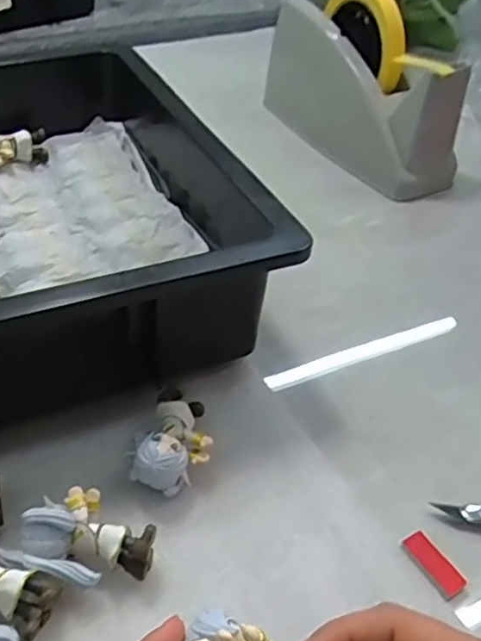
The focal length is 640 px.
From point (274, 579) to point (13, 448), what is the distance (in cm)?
16.0

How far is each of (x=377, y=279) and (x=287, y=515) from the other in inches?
7.90

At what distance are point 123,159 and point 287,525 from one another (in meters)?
0.334

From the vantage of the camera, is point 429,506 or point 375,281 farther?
point 375,281

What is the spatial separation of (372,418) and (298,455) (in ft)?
0.188

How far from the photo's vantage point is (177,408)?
0.353 meters

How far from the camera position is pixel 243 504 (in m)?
0.333

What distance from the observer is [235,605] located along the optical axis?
291 mm

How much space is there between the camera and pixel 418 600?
29.9 cm

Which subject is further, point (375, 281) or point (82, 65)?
point (82, 65)

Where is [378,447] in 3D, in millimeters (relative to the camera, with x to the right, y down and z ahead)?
(81, 75, 374)

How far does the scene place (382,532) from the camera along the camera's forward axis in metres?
0.329

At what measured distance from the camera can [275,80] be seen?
679 millimetres

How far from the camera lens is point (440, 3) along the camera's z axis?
0.764 meters

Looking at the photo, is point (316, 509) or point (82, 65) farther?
point (82, 65)

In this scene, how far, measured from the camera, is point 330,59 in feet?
2.010

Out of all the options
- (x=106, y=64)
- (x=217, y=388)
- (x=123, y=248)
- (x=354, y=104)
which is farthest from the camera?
(x=354, y=104)

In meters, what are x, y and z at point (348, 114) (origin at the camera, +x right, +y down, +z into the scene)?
(0.096, -0.182, 0.610)

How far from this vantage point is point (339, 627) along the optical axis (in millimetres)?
233

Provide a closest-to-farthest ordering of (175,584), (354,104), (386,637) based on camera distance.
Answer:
(386,637) → (175,584) → (354,104)

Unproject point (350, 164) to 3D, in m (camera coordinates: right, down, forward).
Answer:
(0.100, -0.141, 0.623)

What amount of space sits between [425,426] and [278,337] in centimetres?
11.0

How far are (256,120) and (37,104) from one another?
0.727 feet
